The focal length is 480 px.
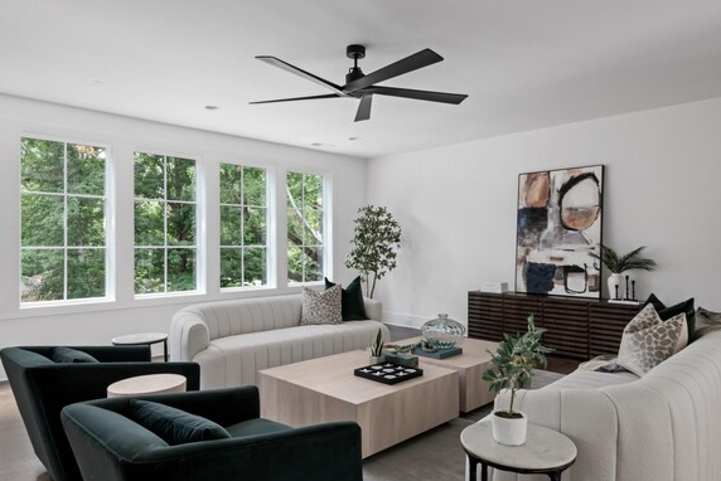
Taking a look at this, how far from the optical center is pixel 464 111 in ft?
16.6

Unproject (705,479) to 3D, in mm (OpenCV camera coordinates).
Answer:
(1451, 1005, 1982)

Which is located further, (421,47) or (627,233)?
(627,233)

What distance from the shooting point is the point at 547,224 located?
5.73 meters

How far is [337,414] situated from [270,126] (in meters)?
3.89

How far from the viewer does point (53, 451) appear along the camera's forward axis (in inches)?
95.3

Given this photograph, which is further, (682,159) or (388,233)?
(388,233)

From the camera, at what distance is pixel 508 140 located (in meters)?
6.21

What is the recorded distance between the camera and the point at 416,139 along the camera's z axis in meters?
6.44

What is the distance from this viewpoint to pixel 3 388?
14.2ft

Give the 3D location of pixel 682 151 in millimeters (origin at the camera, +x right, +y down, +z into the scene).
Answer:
(3287, -906, 4857)

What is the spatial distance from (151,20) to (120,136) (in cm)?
272

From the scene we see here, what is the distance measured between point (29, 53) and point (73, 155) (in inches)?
69.7

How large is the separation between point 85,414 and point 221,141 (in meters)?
5.06

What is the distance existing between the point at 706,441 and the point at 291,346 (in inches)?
121

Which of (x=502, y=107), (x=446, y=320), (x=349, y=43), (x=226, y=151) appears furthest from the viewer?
(x=226, y=151)

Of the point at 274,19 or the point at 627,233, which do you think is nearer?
the point at 274,19

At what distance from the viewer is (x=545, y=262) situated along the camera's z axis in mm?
5739

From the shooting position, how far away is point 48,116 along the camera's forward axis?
4.85 m

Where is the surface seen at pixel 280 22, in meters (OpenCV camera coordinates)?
(-0.50, -1.37, 3.02)

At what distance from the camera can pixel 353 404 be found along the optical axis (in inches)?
107

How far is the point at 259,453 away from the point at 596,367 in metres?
2.67

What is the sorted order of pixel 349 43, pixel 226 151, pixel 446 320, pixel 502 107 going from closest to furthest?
pixel 349 43 < pixel 446 320 < pixel 502 107 < pixel 226 151
